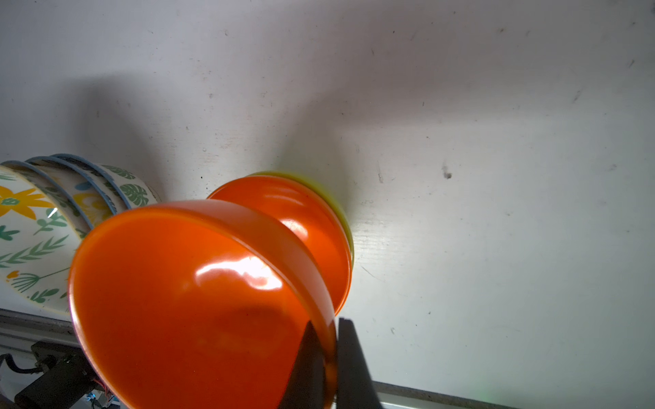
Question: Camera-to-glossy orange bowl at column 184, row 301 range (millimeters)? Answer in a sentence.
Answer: In this image, the depth of the glossy orange bowl at column 184, row 301 is roughly 118 millimeters.

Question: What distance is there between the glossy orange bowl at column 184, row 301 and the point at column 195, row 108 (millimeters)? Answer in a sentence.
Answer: The distance of the glossy orange bowl at column 184, row 301 from the point at column 195, row 108 is about 168 millimeters.

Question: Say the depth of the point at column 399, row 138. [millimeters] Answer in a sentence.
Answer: The point at column 399, row 138 sits 186 millimeters from the camera.

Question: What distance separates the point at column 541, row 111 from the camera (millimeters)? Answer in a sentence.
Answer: From the viewpoint of this photo, the point at column 541, row 111 is 163 millimeters away.

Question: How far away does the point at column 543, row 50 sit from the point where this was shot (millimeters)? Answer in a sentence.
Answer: The camera is separated from the point at column 543, row 50 by 153 millimeters.

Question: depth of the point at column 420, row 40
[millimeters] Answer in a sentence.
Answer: The distance between the lens and the point at column 420, row 40 is 165 millimeters.

